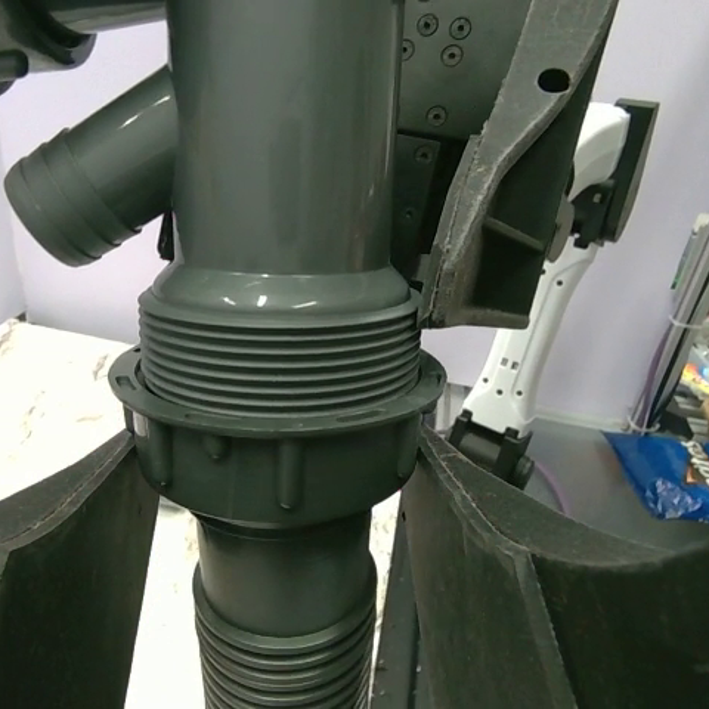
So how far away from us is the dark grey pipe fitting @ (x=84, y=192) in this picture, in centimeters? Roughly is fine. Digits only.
11
